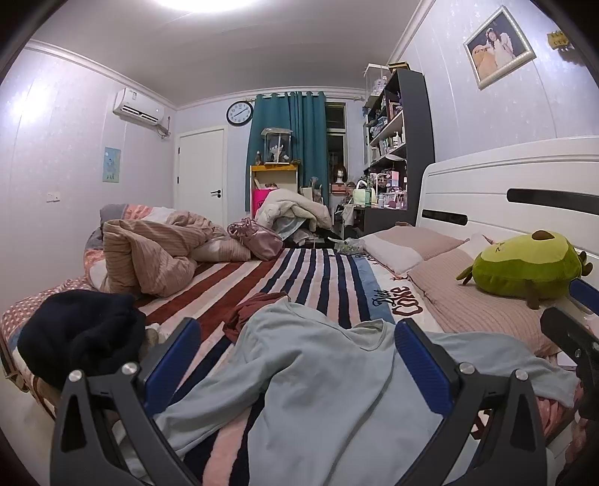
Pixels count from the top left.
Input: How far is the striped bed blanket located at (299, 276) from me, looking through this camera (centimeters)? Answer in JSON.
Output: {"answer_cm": 100.3}
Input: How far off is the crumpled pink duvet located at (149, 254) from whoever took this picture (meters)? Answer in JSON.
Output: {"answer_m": 0.623}
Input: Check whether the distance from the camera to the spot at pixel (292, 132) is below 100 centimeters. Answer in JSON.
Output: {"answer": false}
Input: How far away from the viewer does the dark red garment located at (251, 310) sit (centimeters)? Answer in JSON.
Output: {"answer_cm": 50.9}
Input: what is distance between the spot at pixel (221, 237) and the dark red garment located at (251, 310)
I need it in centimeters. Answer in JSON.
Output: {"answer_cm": 81.8}
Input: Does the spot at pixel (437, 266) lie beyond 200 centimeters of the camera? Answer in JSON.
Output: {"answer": false}
